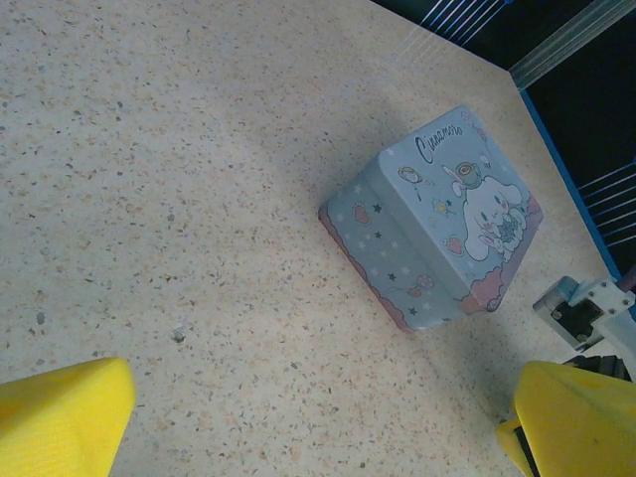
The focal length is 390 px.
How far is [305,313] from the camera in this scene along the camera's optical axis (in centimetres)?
26.0

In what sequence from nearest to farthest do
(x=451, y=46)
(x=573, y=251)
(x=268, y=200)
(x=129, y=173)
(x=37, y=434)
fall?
(x=37, y=434) → (x=129, y=173) → (x=268, y=200) → (x=573, y=251) → (x=451, y=46)

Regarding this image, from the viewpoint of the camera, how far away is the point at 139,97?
0.259 m

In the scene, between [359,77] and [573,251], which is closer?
[359,77]

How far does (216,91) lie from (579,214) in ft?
1.972

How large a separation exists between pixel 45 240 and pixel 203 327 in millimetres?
92

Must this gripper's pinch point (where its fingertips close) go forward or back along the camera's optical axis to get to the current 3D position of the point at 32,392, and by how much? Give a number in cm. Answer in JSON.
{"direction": "back", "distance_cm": 2.1}

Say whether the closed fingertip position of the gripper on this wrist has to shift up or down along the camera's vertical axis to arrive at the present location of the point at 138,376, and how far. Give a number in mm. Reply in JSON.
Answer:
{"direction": "down", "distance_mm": 35}

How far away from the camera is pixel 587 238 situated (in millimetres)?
594

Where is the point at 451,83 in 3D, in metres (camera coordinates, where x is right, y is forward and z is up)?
(0.193, 0.556, 0.223)

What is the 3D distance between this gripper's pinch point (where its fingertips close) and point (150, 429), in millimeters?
136

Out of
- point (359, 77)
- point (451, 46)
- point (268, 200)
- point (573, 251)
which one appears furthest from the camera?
point (451, 46)

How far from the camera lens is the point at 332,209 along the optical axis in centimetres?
29.1

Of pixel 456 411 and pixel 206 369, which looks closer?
pixel 206 369

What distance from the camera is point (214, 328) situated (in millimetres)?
223

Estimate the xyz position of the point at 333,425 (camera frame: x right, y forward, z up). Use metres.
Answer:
(0.010, 0.237, -0.116)

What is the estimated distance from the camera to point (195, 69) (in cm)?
29.7

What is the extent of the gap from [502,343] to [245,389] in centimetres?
26.2

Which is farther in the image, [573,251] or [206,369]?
[573,251]

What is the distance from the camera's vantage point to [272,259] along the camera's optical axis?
0.264 metres

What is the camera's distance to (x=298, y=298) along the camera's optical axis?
26.2 centimetres

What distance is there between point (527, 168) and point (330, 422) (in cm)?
50.8

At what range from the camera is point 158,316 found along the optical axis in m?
0.209

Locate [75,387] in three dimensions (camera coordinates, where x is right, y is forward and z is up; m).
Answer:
(-0.047, 0.074, -0.029)

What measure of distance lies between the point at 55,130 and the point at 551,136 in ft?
2.590

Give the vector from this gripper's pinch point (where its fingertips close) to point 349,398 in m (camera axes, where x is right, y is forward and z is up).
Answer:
(0.019, 0.158, -0.071)

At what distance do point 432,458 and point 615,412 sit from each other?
0.239 meters
